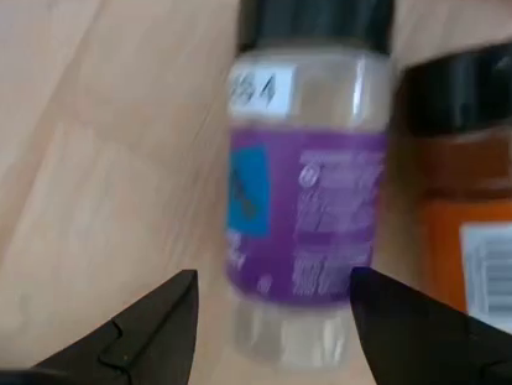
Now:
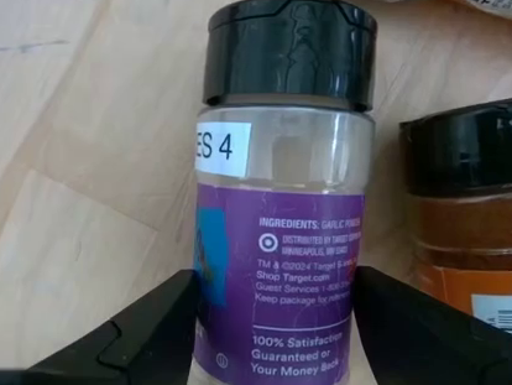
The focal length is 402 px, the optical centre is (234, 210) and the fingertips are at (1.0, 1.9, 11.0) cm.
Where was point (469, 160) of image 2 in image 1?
[467, 101]
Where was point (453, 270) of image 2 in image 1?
[450, 203]
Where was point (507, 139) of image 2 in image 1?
[501, 80]
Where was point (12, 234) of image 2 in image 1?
[45, 179]
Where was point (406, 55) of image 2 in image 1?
out of view
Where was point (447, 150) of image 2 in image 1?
[447, 92]
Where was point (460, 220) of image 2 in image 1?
[459, 157]
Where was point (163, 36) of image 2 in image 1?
out of view
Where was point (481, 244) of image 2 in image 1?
[476, 178]
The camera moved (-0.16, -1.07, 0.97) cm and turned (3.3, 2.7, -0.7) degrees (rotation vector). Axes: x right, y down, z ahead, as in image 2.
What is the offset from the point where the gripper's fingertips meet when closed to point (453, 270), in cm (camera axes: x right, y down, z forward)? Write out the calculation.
In image 1: (450, 203)
Lens distortion: small
With the camera's turn undone = (450, 203) rotated by (-3.3, -2.7, 0.7) degrees = (426, 229)
Shift in y = 229 - 270 = -41 px
Pixels from centre = 229 - 210 = 19 px
Depth = (focal length · move down - pixels from centre · move ahead) / shift = (402 · (-1.07) - 19 · 0.97) / (-41) = (-430.14 - 18.43) / (-41) = -448.57 / (-41) = 10.9 cm
Right of the camera = (x - centre x) · depth / focal length = (453 - 234) · 10.9 / 402 = 5.9 cm
Down from the camera = (y - centre y) · depth / focal length = (270 - 210) · 10.9 / 402 = 1.6 cm
From the fingertips = (right, down, depth) - fingertips = (5.9, 1.6, 10.9) - (1.0, 1.9, 11.0) = (4.9, -0.3, -0.1) cm
Between the fingers? maybe
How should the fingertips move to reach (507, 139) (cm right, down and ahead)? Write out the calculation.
In image 1: (501, 80)
Lens distortion: small
With the camera's turn undone = (501, 80) rotated by (-3.3, -2.7, 0.7) degrees = (472, 111)
Shift in x = 472 - 507 = -35 px
Pixels from centre = 472 - 234 = 238 px
Depth = (focal length · move right - pixels from centre · move ahead) / shift = (402 · (-0.16) - 238 · 0.97) / (-35) = (-64.32 - 230.86) / (-35) = -295.18 / (-35) = 8.4 cm
Right of the camera = (x - centre x) · depth / focal length = (507 - 234) · 8.4 / 402 = 5.7 cm
Down from the camera = (y - centre y) · depth / focal length = (139 - 210) · 8.4 / 402 = -1.5 cm
From the fingertips = (right, down, depth) - fingertips = (5.7, -1.5, 8.4) - (1.0, 1.9, 11.0) = (4.7, -3.4, -2.6) cm
Between the fingers? no
